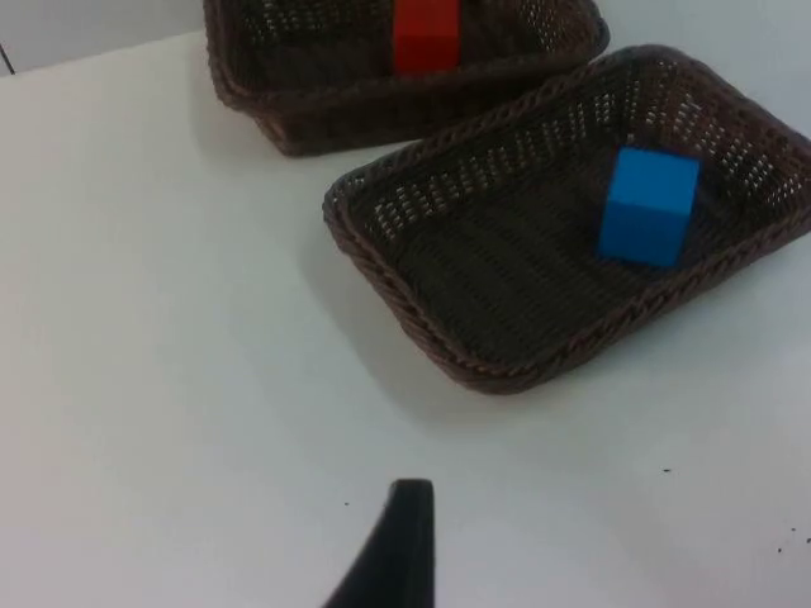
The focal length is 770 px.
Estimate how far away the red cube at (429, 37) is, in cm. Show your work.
Real size ~ 4.8 cm
Edge pixels: (394, 37), (459, 37)
Size in pixels = 459 - 394 = 65 px
Distance = focal length * real size / size in pixels = 770 * 4.8 / 65 = 56.9 cm
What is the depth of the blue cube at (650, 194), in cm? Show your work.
Real size ~ 6.9 cm
Edge pixels: (637, 261), (659, 153)
Size in pixels = sqrt((659 - 637)**2 + (261 - 153)**2) = 110 px
Distance = focal length * real size / size in pixels = 770 * 6.9 / 110 = 48.3 cm
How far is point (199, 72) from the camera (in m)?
0.682
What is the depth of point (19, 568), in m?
0.409
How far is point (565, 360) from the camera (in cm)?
40.4
